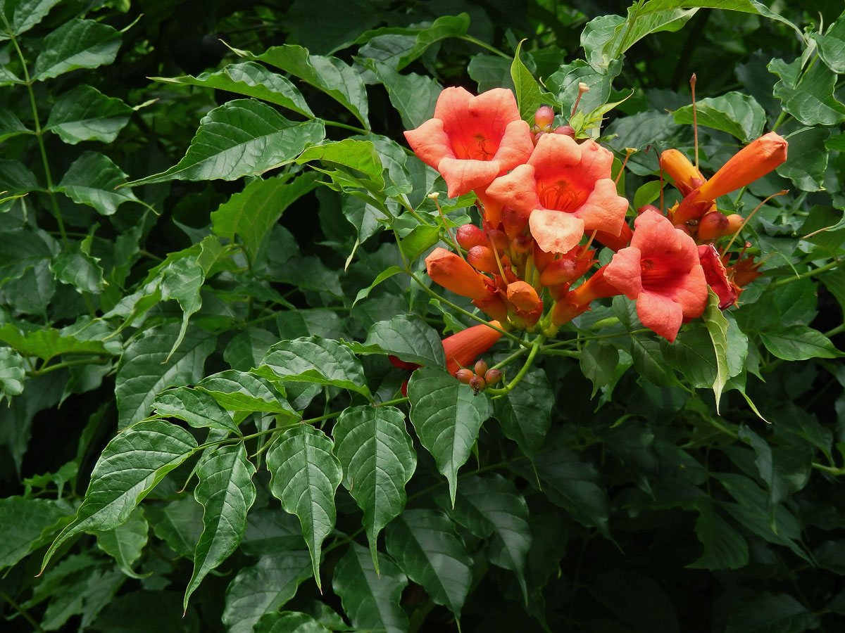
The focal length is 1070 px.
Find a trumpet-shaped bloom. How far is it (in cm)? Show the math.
Pixel: (562, 191)
Edges: (495, 180), (627, 203)
Apparent size = sqrt((627 - 495)^2 + (203 - 180)^2) = 134 px
Real size: about 5.7 cm
Depth = focal length * real size / apparent size = 1070 * 5.7 / 134 = 45.5 cm
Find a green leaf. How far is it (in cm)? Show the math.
Pixel: (241, 144)
Edges: (129, 183), (320, 121)
Apparent size = sqrt((320 - 129)^2 + (183 - 121)^2) = 201 px
Real size: about 9.4 cm
Depth = focal length * real size / apparent size = 1070 * 9.4 / 201 = 50.0 cm
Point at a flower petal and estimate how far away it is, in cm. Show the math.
Pixel: (555, 229)
Edges: (528, 222), (580, 236)
Apparent size = sqrt((580 - 528)^2 + (236 - 222)^2) = 54 px
Real size: about 2.2 cm
Depth = focal length * real size / apparent size = 1070 * 2.2 / 54 = 43.6 cm
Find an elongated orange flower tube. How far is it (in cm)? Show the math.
Pixel: (746, 166)
Edges: (698, 198), (785, 139)
Apparent size = sqrt((785 - 698)^2 + (198 - 139)^2) = 105 px
Real size: about 4.8 cm
Depth = focal length * real size / apparent size = 1070 * 4.8 / 105 = 48.9 cm
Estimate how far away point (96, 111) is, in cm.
66.1
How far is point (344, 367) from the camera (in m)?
0.50
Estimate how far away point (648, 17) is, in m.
0.48
